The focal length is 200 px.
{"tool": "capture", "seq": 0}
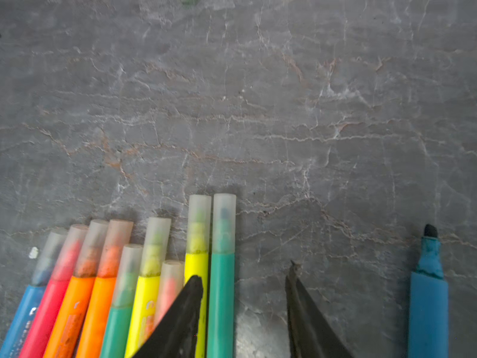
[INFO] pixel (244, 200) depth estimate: 14 centimetres
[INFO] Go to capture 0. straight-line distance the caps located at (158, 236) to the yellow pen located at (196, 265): 3 centimetres
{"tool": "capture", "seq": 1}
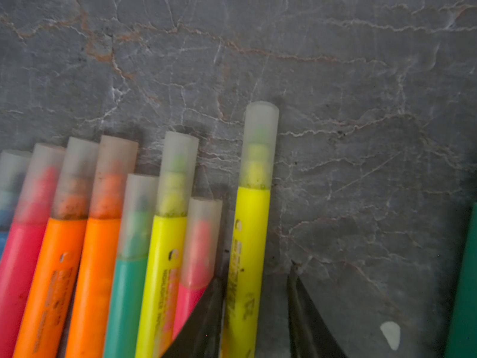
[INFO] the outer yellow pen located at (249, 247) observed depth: 9 centimetres
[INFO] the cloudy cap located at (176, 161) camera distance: 9 centimetres
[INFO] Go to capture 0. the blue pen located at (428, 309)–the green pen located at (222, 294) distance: 11 centimetres
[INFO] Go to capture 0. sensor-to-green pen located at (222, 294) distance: 12 centimetres
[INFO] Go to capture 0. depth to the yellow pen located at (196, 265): 13 centimetres
